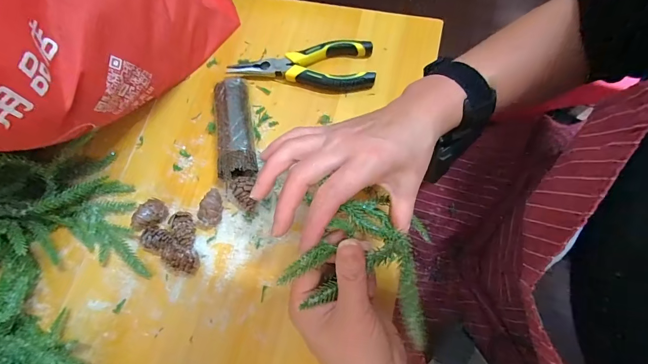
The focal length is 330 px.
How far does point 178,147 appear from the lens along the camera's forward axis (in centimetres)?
35.6

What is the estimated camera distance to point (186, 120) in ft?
1.21

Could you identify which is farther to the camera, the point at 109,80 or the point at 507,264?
the point at 507,264

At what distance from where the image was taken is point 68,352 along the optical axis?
0.27 metres

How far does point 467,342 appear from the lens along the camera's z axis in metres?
0.33

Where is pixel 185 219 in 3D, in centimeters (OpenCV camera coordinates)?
(-12.9, 3.5, 31.1)

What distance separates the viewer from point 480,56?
279mm

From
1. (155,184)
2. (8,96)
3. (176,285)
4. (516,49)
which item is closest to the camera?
(8,96)

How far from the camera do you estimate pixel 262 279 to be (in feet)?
1.00

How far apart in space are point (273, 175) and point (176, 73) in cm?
20.9

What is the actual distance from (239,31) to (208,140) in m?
0.15

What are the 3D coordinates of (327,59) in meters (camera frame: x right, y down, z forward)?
(0.004, -0.141, 0.383)

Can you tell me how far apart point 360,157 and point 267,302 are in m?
0.17

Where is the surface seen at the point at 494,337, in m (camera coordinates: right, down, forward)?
(0.163, 0.148, 0.318)

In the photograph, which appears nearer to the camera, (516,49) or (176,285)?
(516,49)

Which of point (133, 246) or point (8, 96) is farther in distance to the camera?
point (133, 246)

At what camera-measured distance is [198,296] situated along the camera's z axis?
30.5 cm

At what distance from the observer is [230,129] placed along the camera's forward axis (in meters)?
0.33

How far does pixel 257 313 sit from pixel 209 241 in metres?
0.08

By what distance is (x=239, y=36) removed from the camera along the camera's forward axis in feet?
1.31

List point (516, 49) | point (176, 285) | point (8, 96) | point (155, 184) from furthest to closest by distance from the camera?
1. point (155, 184)
2. point (176, 285)
3. point (516, 49)
4. point (8, 96)

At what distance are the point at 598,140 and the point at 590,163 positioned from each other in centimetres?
1.8

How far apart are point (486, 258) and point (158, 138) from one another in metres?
0.38
